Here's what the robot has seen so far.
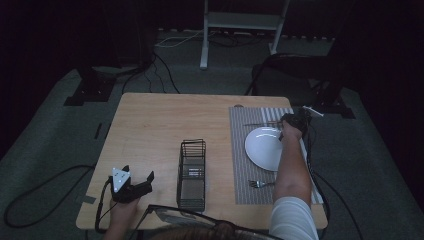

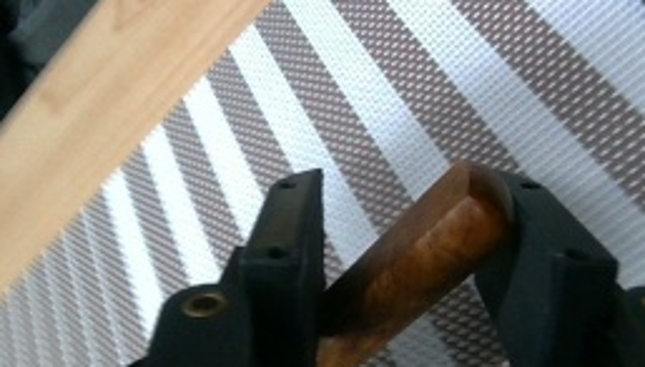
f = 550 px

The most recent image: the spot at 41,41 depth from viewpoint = 161.0 cm.
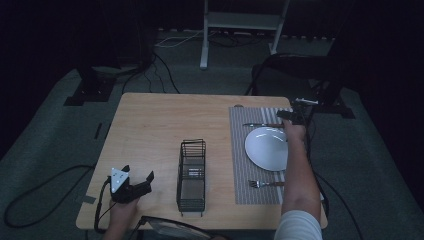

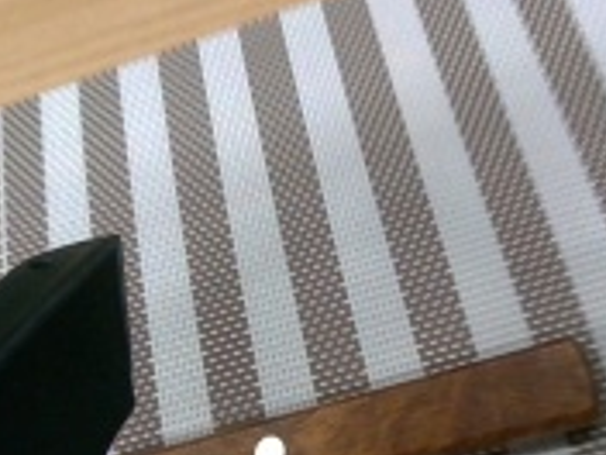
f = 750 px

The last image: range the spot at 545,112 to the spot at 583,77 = 1.2 cm.
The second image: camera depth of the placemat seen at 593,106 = 10.4 cm.
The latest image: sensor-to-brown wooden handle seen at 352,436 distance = 13.9 cm.
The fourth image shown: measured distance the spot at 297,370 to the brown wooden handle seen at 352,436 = 2.3 cm.
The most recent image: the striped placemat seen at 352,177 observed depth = 17.2 cm.
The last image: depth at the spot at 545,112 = 16.6 cm.
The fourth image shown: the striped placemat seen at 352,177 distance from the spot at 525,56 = 5.0 cm.
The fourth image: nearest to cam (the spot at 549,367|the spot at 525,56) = The spot at 549,367.
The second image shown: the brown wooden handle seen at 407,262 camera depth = 8.4 cm.
